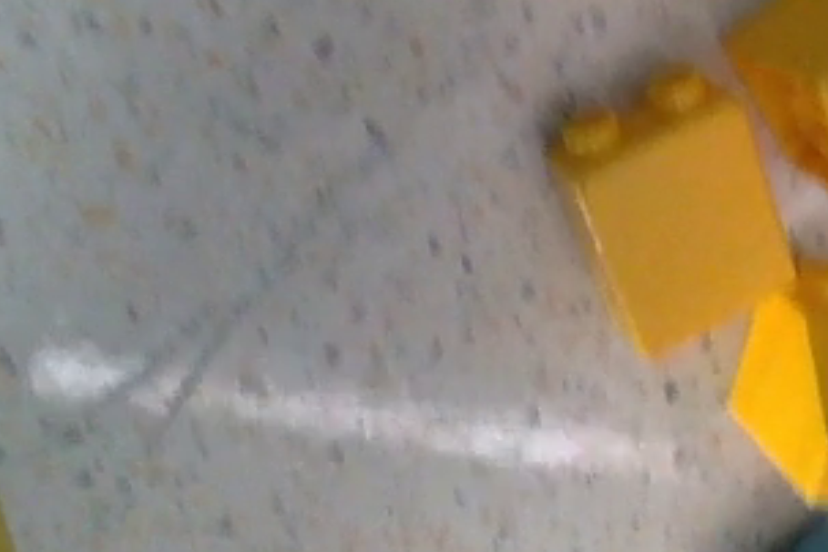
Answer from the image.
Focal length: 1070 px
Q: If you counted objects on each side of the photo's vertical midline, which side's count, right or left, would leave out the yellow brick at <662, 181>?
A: left
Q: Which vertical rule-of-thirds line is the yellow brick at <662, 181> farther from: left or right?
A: left
